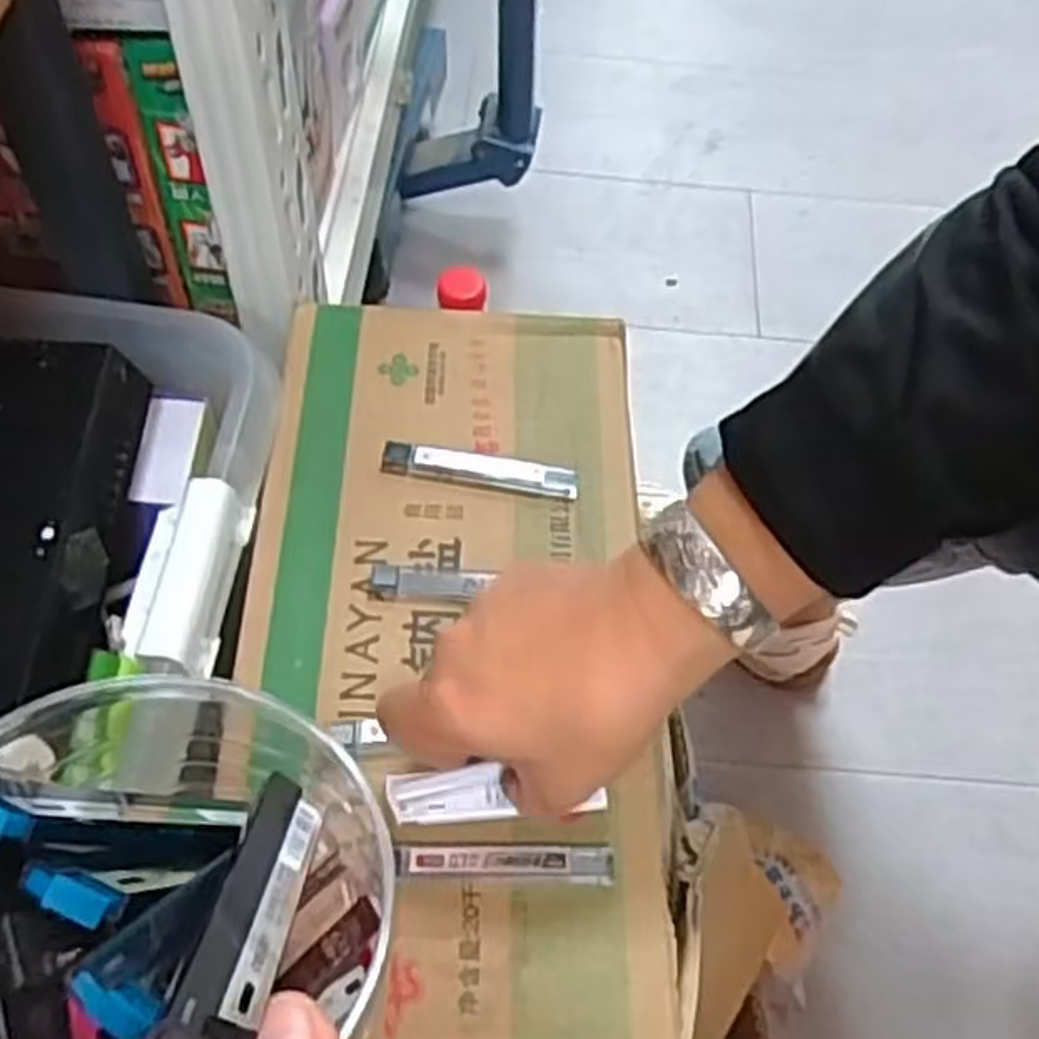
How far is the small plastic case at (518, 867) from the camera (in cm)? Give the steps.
Edge pixels: (399, 860), (613, 865)
Physical size ≈ 8.5 cm
Size in pixels = √((613 - 399)² + (865 - 860)²) = 214 px
Focal length ≈ 1060 px
Distance from the camera = focal length · physical size / size in pixels = 1060 · 8.5 / 214 = 42.1 cm
